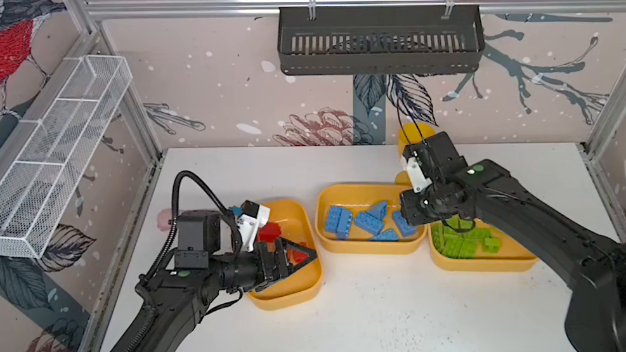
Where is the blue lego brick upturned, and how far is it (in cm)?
(339, 218), 106.8 cm
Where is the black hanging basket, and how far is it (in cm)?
(448, 39), 97.9 cm
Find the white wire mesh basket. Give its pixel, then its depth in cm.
(68, 119), 87.2 cm
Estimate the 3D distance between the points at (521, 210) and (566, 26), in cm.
64.4
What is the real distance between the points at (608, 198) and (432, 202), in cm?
68.6
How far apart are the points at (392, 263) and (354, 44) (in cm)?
52.1
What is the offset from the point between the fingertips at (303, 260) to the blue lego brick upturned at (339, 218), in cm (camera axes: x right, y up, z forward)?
5.7, 5.9, 24.6
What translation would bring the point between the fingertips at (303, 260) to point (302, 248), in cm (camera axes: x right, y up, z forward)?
0.3, 2.7, -5.2
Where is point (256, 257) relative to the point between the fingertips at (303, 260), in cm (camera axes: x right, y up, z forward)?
-6.8, 1.7, -7.6
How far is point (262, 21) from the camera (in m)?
1.025
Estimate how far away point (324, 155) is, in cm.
127.7
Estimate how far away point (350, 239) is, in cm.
105.9
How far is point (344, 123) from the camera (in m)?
1.243
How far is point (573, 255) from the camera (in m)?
0.533
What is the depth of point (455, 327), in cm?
91.9
